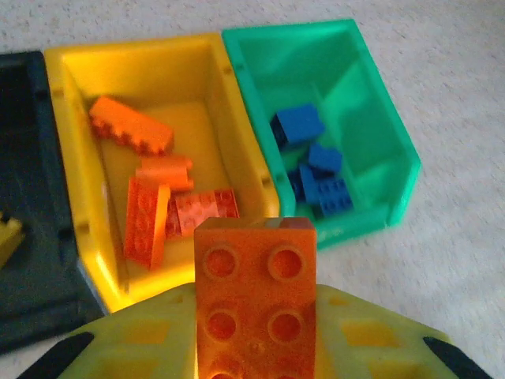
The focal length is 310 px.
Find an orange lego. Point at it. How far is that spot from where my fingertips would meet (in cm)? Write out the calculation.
Where the fingertips would meet: pixel (256, 302), depth ≈ 9.3 cm
Orange lego: pixel (255, 264), depth ≈ 7.7 cm
Forward = object depth - fingertip depth = 7.7 - 9.3 = -1.6 cm
Right of the fingertips ≈ -0.1 cm
Down from the fingertips ≈ -1.5 cm
Straight-line distance = √(forward² + right² + down²) = √((-1.6)² + (-0.1)² + (-1.5)²) = 2.2 cm
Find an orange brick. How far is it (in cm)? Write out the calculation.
Pixel: (147, 197)
Edges: (141, 263), (150, 183)
Size in the image = √((150 - 141)² + (263 - 183)²) = 81 px
Real size ≈ 6.0 cm
Depth = focal length · real size / size in the image = 310 · 6.0 / 81 = 23.0 cm
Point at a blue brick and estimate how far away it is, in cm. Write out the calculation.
Pixel: (297, 125)
Edges: (291, 108), (303, 142)
Size in the image = √((303 - 291)² + (142 - 108)²) = 36 px
Real size ≈ 3.3 cm
Depth = focal length · real size / size in the image = 310 · 3.3 / 36 = 28.4 cm
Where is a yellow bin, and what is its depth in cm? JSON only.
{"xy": [179, 80], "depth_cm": 25.4}
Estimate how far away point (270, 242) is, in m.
0.077
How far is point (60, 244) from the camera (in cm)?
16.8
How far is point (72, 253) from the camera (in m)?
0.168
